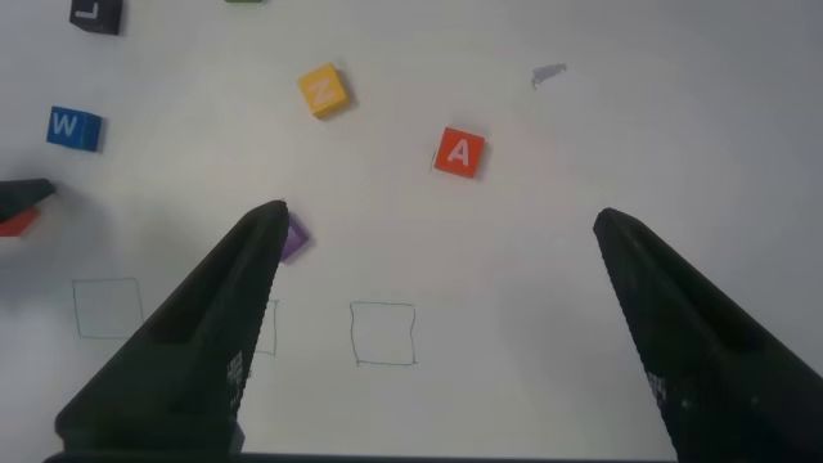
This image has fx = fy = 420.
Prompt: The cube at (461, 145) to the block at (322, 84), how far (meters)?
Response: 0.113

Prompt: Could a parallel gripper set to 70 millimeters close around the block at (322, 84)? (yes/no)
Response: Yes

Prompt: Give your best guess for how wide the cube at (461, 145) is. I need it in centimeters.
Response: 3.2

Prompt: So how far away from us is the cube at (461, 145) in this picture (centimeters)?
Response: 30.3

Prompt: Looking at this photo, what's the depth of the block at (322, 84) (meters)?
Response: 0.309

